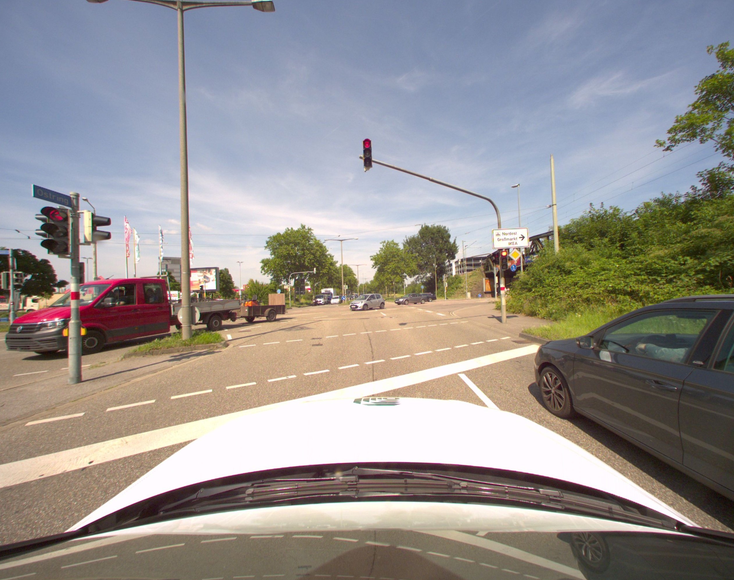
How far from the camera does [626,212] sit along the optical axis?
1754 centimetres

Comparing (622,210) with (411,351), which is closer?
(411,351)

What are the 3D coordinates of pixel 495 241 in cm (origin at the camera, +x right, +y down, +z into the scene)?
(557, -209, 1206)

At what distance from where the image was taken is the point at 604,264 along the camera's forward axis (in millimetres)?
12671

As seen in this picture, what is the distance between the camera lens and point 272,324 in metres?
15.1

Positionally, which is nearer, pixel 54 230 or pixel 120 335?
pixel 54 230

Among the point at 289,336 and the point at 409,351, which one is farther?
the point at 289,336

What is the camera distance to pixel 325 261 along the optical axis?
50.8 meters

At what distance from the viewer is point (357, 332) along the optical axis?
1054 cm

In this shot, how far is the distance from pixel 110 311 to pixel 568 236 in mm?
29051

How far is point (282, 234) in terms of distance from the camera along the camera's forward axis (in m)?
45.2

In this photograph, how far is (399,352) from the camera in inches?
277

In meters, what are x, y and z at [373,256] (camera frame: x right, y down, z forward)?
(1.52, -6.99, 59.87)

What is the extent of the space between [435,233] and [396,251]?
40.6ft

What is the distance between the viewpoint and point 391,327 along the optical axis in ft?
39.0

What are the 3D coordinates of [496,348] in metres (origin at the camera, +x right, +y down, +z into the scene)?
(3.36, 1.49, 7.23)

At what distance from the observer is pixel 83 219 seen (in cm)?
546

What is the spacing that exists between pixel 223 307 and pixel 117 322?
13.9 ft

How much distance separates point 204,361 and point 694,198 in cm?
2166

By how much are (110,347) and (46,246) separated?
5.39 m

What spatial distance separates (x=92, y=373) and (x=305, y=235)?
42.9 meters

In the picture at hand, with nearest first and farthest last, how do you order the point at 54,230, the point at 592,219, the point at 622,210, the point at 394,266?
the point at 54,230 < the point at 622,210 < the point at 592,219 < the point at 394,266

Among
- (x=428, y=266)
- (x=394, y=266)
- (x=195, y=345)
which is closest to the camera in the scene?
(x=195, y=345)
